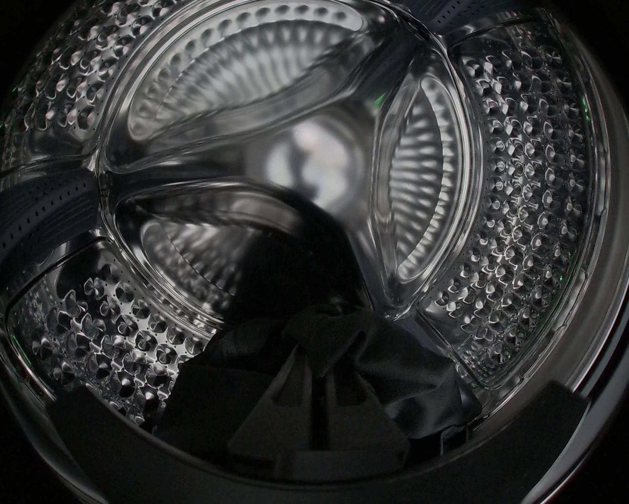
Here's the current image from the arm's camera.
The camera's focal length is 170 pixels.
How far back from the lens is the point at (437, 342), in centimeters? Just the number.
19.6
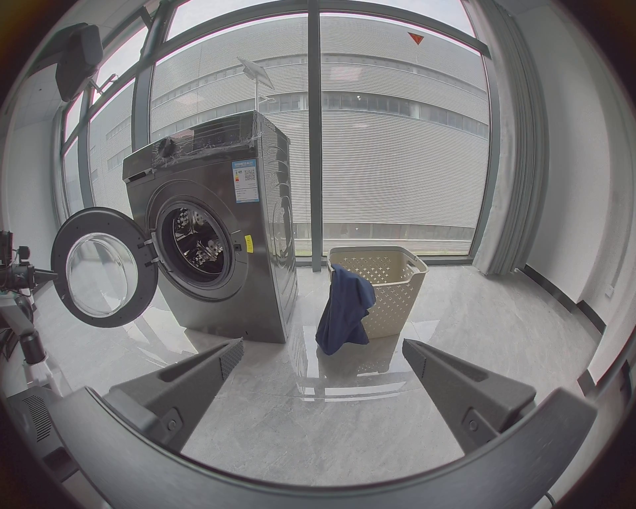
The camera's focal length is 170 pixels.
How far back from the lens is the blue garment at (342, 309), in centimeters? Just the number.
53.8
